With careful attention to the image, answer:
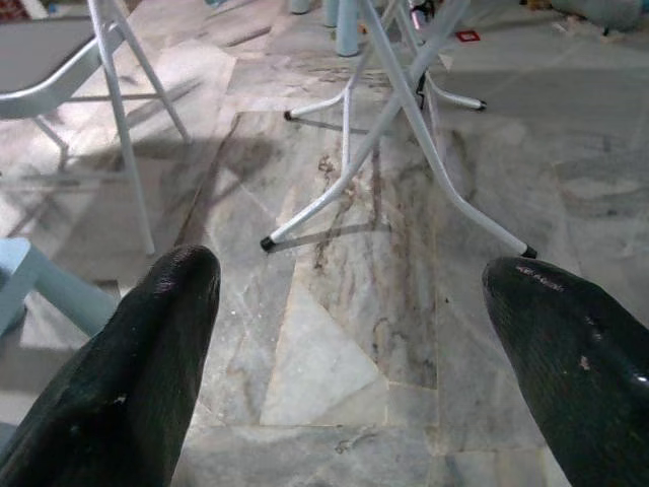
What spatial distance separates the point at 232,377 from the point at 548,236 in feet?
2.422

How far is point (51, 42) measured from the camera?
0.787 metres

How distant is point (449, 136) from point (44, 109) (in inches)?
36.74

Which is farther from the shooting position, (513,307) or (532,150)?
(532,150)

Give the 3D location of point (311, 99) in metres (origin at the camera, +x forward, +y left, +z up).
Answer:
(1.281, 0.056, 0.451)

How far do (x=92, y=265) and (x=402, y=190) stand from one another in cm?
74.9

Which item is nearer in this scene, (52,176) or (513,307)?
(513,307)

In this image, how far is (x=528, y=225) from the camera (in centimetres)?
94.3

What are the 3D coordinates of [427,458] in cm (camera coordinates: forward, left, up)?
(68.3, -16.1, -35.2)

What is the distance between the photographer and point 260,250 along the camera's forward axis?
945 mm

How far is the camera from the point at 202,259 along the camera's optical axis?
0.097m

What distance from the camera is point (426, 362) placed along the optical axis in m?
0.778

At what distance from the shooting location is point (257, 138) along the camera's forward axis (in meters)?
1.180

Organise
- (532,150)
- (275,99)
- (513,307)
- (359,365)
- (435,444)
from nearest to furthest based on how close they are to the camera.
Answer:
(513,307) < (435,444) < (359,365) < (532,150) < (275,99)

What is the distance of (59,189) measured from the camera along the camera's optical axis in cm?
109.7

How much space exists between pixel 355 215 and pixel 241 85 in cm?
67.6

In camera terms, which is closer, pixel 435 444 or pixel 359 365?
pixel 435 444

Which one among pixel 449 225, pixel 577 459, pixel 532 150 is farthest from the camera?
pixel 532 150

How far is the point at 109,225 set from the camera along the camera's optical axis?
3.301ft

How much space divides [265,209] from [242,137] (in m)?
0.294

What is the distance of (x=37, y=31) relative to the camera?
829mm

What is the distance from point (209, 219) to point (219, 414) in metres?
0.461

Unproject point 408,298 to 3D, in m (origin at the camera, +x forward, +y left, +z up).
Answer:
(0.856, -0.162, -0.111)
